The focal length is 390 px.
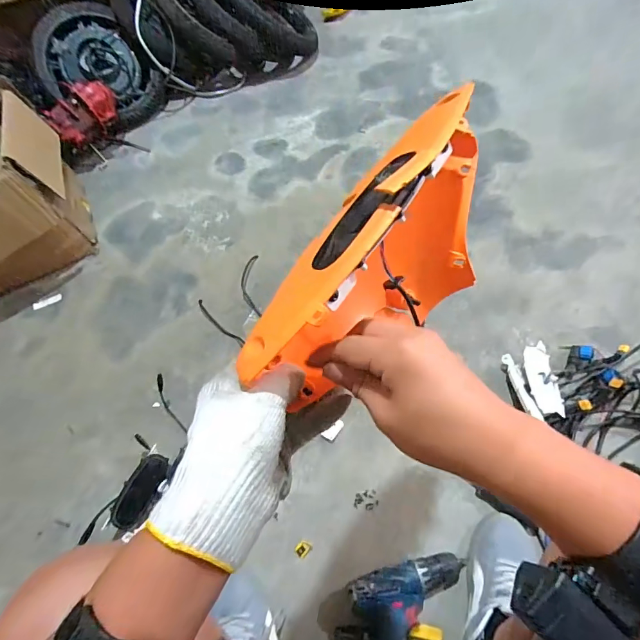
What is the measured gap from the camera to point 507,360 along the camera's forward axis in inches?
31.11

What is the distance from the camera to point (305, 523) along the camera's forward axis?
69.6 cm

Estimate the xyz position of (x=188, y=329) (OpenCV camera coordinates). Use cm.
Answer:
(-30.8, 2.2, 93.2)

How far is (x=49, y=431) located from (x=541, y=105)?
5.156 feet

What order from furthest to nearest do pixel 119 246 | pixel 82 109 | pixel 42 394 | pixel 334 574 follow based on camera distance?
pixel 82 109, pixel 119 246, pixel 42 394, pixel 334 574

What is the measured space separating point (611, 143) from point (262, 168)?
3.274 feet

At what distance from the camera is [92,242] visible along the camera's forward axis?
104.4cm

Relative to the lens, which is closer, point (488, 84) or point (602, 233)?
point (602, 233)

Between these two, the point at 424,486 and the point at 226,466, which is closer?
the point at 226,466

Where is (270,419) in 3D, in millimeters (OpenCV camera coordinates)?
(-32, 64, 255)

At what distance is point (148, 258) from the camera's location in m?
1.022

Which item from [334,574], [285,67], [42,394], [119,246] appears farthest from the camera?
[285,67]

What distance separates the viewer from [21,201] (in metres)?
0.849

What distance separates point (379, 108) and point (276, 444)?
1.250 m

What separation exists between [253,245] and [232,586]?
2.501 ft

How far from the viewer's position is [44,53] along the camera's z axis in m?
1.186

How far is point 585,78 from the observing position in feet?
4.019

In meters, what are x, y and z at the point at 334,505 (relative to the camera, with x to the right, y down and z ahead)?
(0.026, 0.334, 0.710)

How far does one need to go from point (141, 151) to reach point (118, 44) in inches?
12.68

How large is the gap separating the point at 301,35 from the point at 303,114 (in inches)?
16.25

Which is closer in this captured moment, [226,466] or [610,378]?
[226,466]

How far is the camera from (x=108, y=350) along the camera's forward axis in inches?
36.07

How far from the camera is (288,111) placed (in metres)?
1.260
